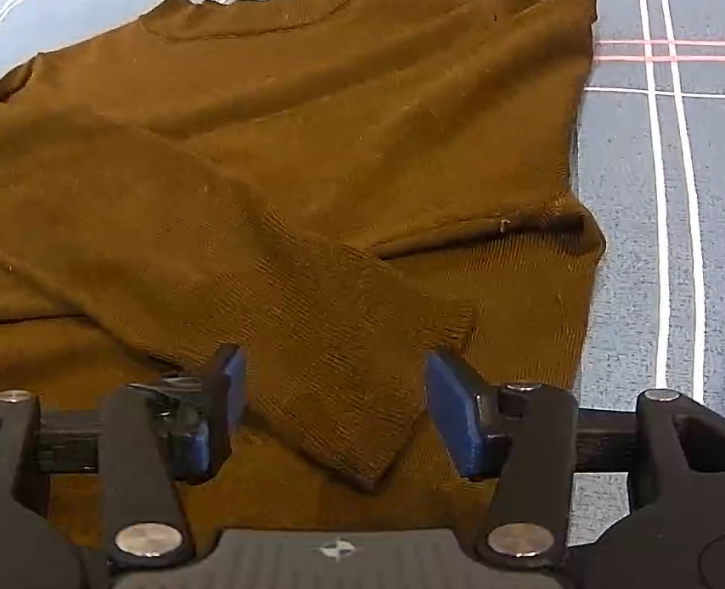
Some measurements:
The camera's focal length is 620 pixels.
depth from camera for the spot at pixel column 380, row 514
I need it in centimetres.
17.5 centimetres, roughly.

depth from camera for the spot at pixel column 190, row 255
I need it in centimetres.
25.1 centimetres, roughly.

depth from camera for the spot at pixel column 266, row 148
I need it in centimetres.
28.9 centimetres, roughly.

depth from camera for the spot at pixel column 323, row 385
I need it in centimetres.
20.1 centimetres, roughly.

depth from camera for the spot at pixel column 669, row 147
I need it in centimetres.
23.7 centimetres, roughly.

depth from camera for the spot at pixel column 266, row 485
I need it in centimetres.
18.8 centimetres, roughly.

